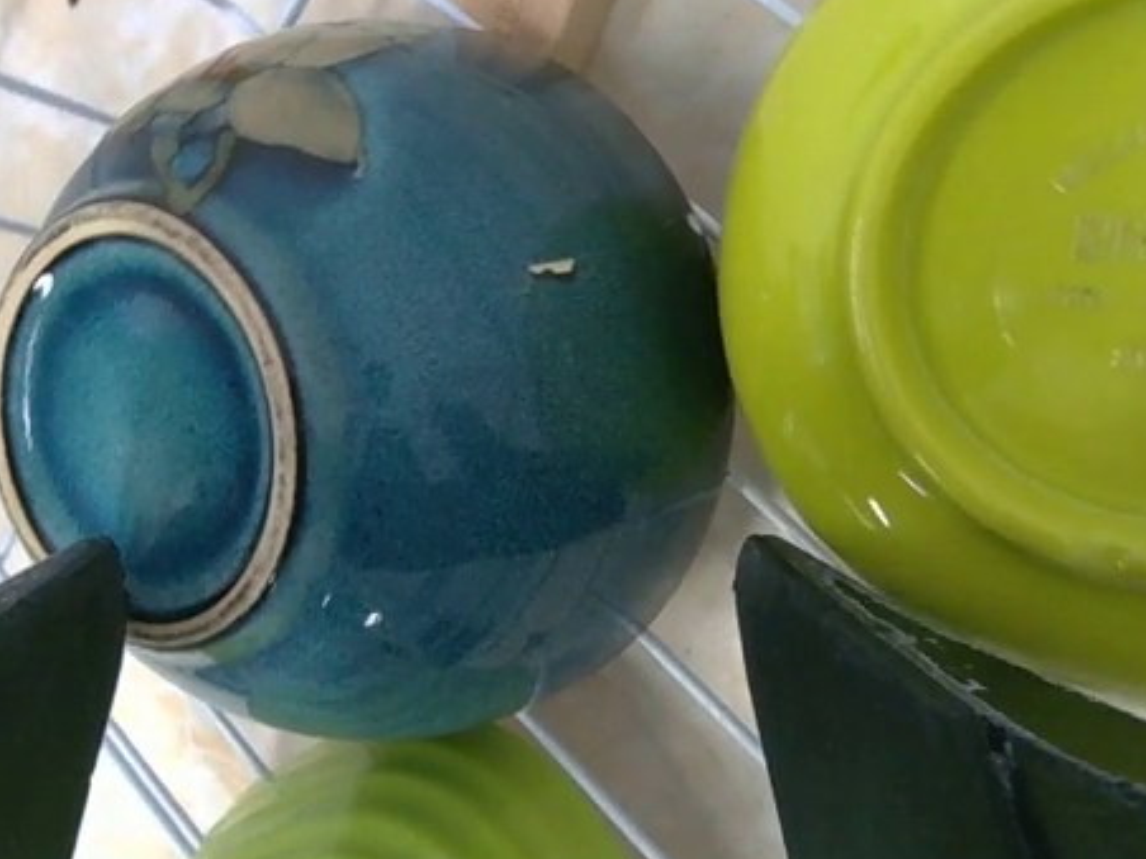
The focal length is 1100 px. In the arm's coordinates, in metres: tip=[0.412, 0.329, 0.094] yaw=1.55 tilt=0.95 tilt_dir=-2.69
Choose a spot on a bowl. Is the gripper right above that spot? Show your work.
Bowl: at (358, 366)
Where the gripper would land: (430, 556)
Gap right in the image ≈ 0.000 m
Gap up in the image ≈ 0.026 m
Image right, in the arm's axes = (cos(yaw), sin(yaw)) = (cos(1.55), sin(1.55)) = (0.021, 1.000)
Image up, in the arm's axes = (-sin(yaw), cos(yaw)) = (-1.000, 0.021)
Move = gap right × image right + gap up × image up = 0.000 × (0.021, 1.000) + 0.026 × (-1.000, 0.021) = (-0.026, 0.001) m
Goal = tip + move = (0.412, 0.329) + (-0.026, 0.001) = (0.386, 0.330) m
Length of the move = √((-0.026)² + 0.001²) = 0.026 m
Lined up (within 0.02 m)? 0.026 ≥ 0.02, so no
